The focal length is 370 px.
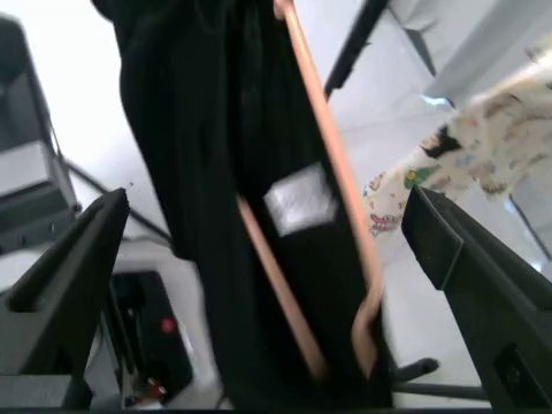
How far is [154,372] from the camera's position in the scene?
77.6 cm

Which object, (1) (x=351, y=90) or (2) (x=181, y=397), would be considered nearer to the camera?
(2) (x=181, y=397)

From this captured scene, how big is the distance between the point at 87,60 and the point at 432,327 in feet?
4.938

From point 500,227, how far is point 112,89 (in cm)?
148.2

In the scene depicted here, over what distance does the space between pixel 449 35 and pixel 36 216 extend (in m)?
1.656

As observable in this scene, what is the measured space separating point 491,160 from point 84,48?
139.1 cm

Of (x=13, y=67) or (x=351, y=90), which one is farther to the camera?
(x=351, y=90)

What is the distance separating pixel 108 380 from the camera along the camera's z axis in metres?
0.349

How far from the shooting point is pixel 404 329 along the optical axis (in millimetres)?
1188

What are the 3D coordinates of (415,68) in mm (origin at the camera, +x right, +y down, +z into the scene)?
(589, -590, 1640)

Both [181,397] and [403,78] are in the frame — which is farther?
[403,78]

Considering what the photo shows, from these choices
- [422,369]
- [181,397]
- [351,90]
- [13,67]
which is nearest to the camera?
[13,67]

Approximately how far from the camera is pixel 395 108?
153.8 cm

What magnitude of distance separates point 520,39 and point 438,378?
109.9 cm

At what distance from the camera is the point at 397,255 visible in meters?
1.283

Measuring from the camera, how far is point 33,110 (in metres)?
0.417

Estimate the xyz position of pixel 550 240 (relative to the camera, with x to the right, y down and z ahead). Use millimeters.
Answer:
(929, 116, 1353)

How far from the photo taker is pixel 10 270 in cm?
36.1

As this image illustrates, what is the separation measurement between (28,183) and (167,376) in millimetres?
557

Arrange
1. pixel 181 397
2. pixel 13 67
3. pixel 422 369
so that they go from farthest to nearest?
pixel 422 369, pixel 181 397, pixel 13 67

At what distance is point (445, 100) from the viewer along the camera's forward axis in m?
1.579

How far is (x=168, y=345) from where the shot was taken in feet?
2.659

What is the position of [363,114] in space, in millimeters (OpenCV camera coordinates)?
(340, -363, 1498)
